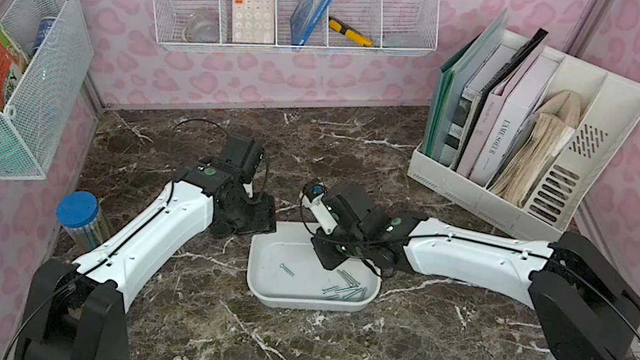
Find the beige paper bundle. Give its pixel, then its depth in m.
(553, 128), 0.882 m
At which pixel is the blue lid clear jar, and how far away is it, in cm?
(77, 211), 79.4 cm
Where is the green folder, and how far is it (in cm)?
(454, 76), 84.2 cm
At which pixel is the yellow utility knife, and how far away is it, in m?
(335, 25), 1.005 m
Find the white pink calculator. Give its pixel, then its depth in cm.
(252, 3), 97.1 cm
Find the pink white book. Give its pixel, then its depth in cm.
(519, 92), 88.9 cm
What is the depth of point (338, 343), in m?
0.851
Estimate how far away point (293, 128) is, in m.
1.185
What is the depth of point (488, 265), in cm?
53.2
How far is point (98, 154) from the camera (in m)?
1.144
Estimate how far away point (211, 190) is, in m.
0.600
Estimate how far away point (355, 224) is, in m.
0.691
